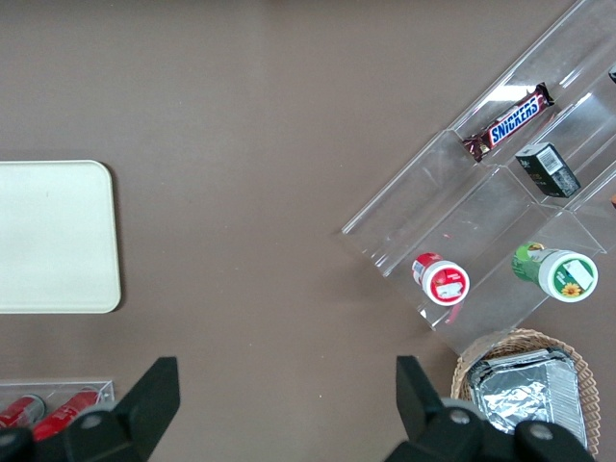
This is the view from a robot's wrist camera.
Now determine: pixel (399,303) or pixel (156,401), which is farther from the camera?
pixel (399,303)

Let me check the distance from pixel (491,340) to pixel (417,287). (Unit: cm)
approx. 12.3 centimetres

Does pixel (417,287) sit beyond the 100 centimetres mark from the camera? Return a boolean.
false

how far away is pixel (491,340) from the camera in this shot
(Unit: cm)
approx. 54.7 centimetres

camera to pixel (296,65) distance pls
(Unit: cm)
approx. 57.6 centimetres

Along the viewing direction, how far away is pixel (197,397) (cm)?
approx. 65.4 centimetres

